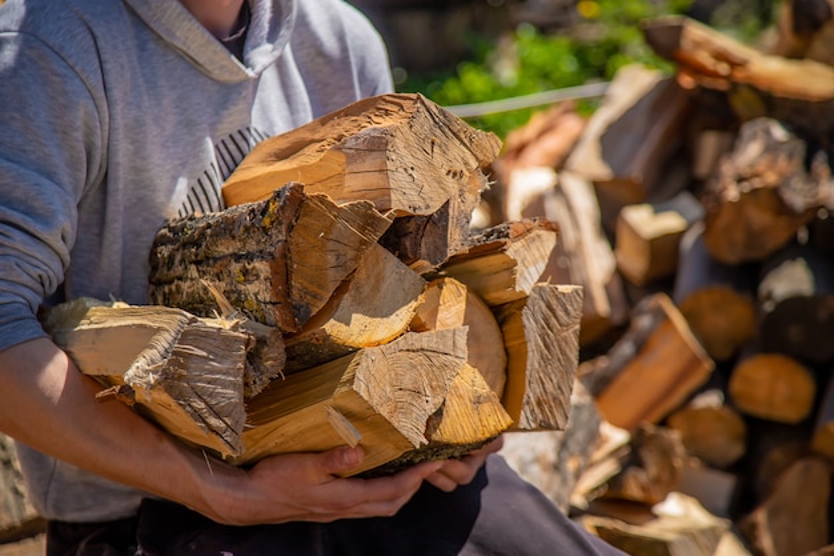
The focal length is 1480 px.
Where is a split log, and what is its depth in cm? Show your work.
Position in the image: (383, 168)
Opposite edges: (249, 155), (484, 182)
Span in the image = √((484 - 249)² + (182 - 155)²) = 237 px
Physical span ≈ 20.0 cm
Distance = focal length · physical span / span in the image = 1480 · 20.0 / 237 = 124.9 cm
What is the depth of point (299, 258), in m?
1.167
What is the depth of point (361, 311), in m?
1.212
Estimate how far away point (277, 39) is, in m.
1.409
